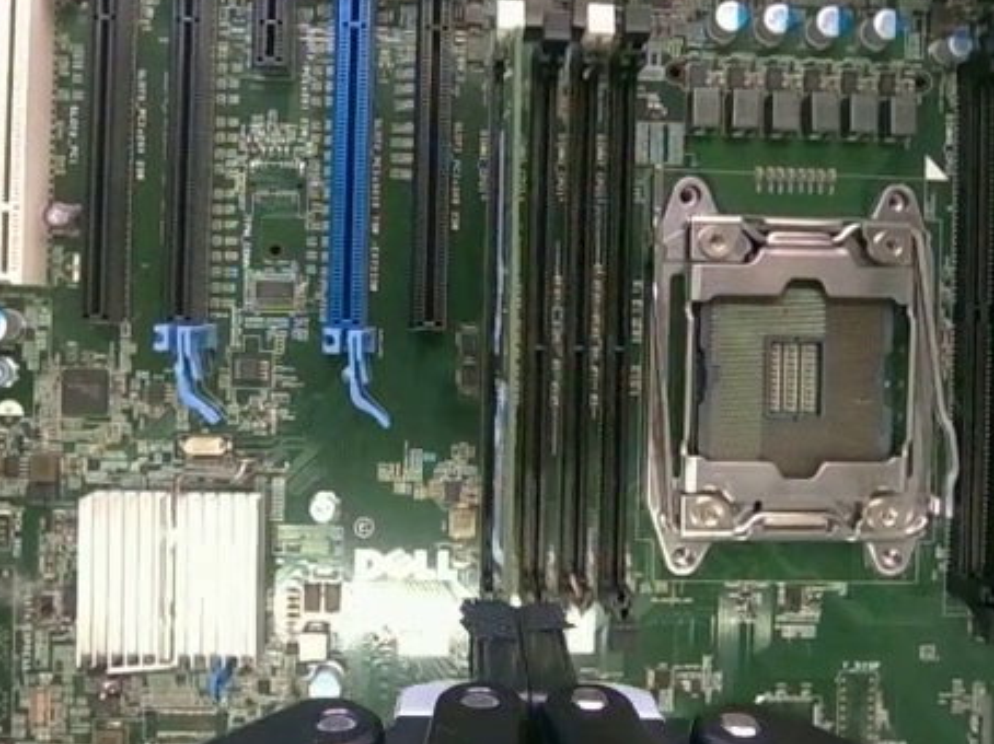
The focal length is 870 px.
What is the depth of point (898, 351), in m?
0.227
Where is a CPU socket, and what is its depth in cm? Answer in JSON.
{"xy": [793, 375], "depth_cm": 22.5}
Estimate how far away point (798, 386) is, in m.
0.226
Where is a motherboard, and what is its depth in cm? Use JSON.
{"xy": [579, 200], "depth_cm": 22.4}
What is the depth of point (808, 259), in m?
0.222
